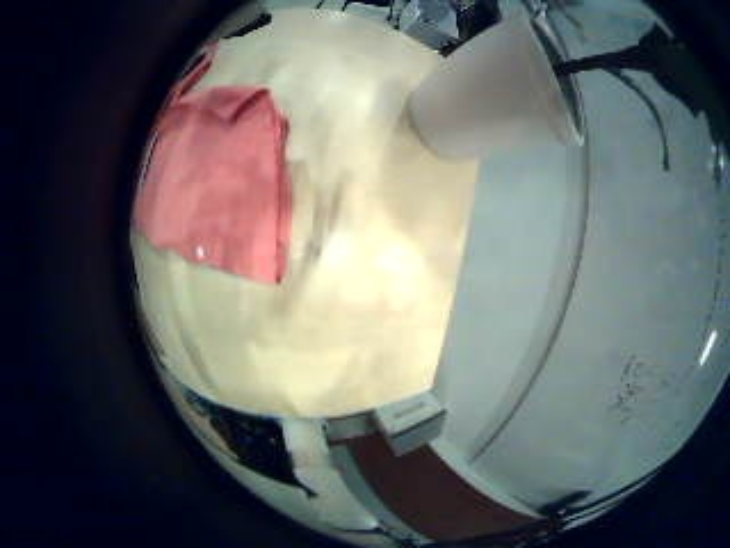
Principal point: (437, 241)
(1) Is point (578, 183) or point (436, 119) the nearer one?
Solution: Point (436, 119)
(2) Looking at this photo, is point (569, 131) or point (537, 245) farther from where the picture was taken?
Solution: Point (537, 245)
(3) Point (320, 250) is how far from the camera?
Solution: About 7.6 inches
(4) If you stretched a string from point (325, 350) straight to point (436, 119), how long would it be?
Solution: About 14.8 inches
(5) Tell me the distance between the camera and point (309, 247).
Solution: About 7.3 inches
